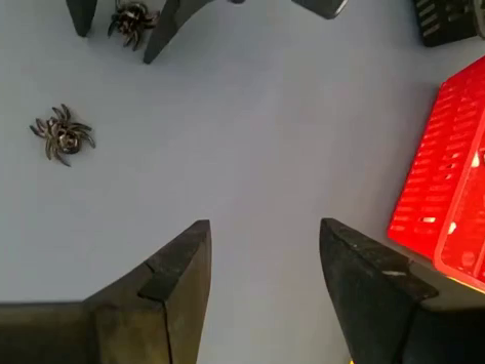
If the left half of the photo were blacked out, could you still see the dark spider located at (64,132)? no
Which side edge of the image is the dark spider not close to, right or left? right
